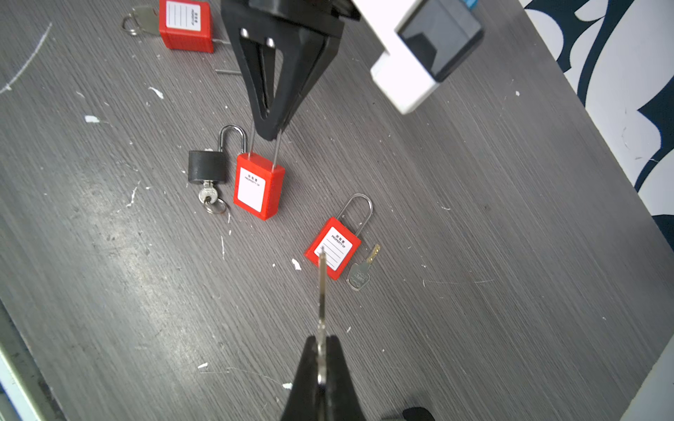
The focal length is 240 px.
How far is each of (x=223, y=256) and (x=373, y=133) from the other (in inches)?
8.23

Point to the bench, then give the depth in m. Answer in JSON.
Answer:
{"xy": [474, 218], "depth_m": 0.297}

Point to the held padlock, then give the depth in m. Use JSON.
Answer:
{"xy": [260, 186], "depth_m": 0.208}

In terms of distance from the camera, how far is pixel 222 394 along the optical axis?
0.210 m

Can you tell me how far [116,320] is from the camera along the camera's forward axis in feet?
0.664

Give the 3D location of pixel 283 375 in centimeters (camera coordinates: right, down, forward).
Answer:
(-3.7, 14.4, 22.3)

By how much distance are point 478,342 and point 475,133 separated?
24.5 centimetres

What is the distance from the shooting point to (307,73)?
0.505 ft

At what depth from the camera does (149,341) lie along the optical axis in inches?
8.08

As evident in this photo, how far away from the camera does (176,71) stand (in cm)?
24.4

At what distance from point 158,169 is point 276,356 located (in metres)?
0.202

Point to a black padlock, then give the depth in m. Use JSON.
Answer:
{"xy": [206, 171], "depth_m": 0.224}

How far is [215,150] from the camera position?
24.1 cm

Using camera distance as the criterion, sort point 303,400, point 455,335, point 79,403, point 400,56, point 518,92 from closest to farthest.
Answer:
point 303,400 → point 400,56 → point 79,403 → point 455,335 → point 518,92

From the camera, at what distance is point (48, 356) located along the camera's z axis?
0.189m

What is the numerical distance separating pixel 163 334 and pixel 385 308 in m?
0.213

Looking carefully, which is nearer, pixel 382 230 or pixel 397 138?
pixel 382 230

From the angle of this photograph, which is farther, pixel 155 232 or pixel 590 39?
pixel 590 39

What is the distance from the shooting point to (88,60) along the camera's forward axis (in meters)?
0.228

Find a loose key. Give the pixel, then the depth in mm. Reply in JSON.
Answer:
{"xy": [359, 273], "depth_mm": 251}

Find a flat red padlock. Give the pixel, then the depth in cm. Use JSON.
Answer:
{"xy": [332, 247], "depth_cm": 23.0}

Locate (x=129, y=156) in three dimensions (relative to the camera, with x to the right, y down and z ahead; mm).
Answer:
(-182, -49, 224)
